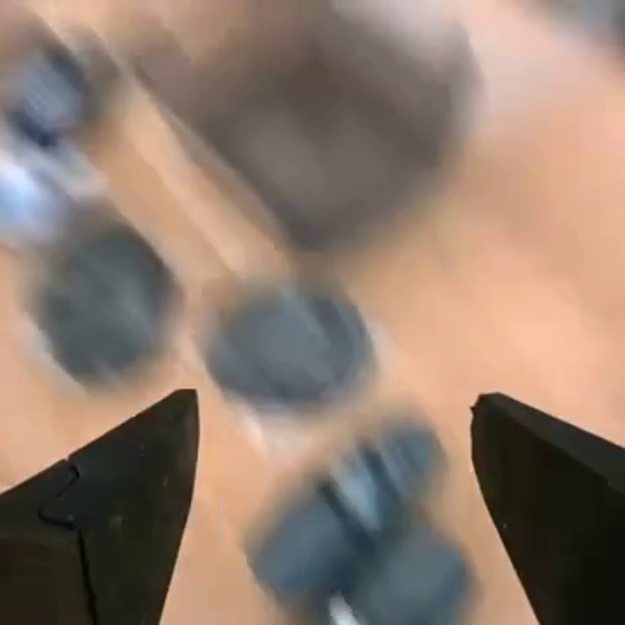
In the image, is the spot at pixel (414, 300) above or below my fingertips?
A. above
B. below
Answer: A
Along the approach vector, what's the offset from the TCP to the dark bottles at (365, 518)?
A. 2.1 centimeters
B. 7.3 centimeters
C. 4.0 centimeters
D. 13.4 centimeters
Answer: D
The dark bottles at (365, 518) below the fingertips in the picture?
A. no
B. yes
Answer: B
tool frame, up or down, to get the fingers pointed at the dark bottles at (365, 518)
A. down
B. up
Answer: A
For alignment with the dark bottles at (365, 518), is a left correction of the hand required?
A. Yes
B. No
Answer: B
